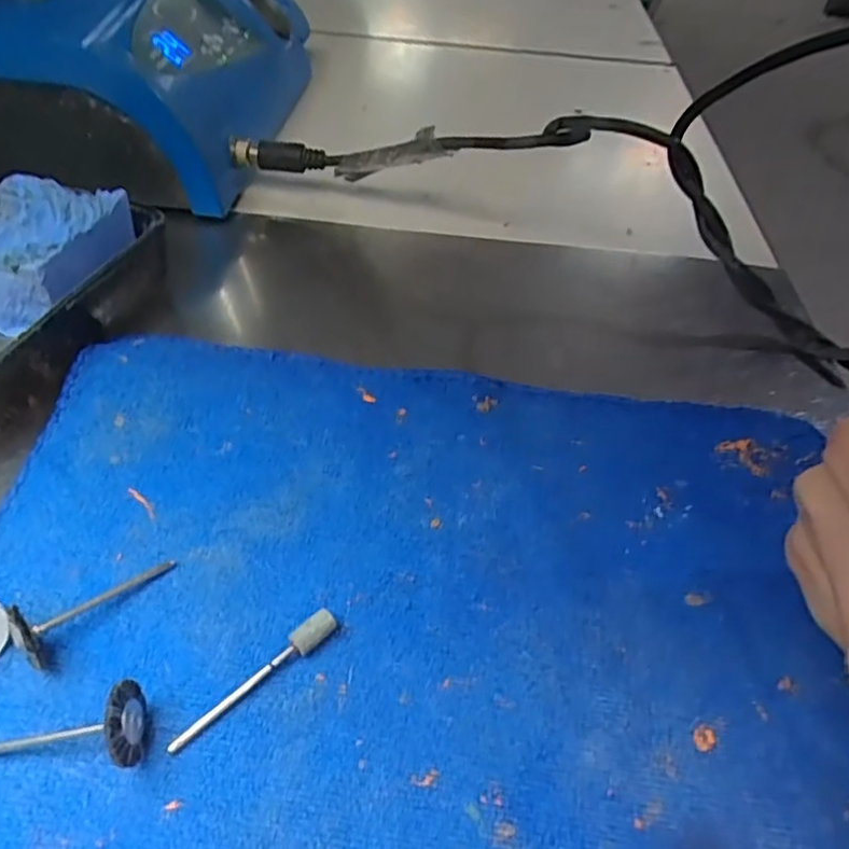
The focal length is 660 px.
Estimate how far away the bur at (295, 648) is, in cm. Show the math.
Edge pixels: (170, 755), (334, 615)
Actual span: about 5.5 cm
Span in the image = sqrt((334 - 170)^2 + (755 - 615)^2) = 216 px
Depth = focal length * actual span / span in the image = 660 * 5.5 / 216 = 16.8 cm
